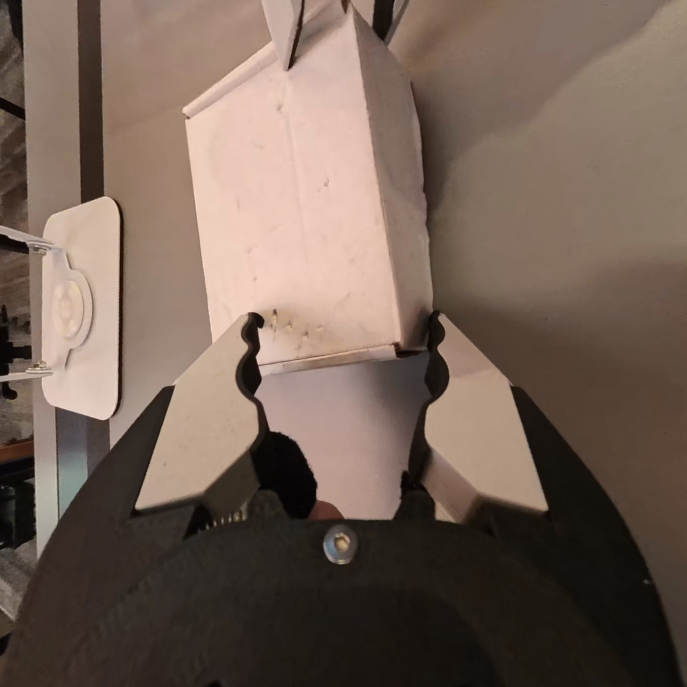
Q1. Which sits in front relative to the camera, the point at <79, 275> or the point at <388, 304>? Format: JSON
A1. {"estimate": "point at <388, 304>"}

Q2. Verify: the point at <686, 501> has smaller depth from the camera than the point at <122, 168>. Format: JSON
A2. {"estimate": true}

Q3. Depth-wise, which is further back, the point at <124, 11> or the point at <214, 288>? Format: JSON
A3. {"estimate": "point at <124, 11>"}

Q4. What's the distance to the point at <637, 435> from the camera position, in cm? Format: JSON
A4. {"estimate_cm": 12.1}

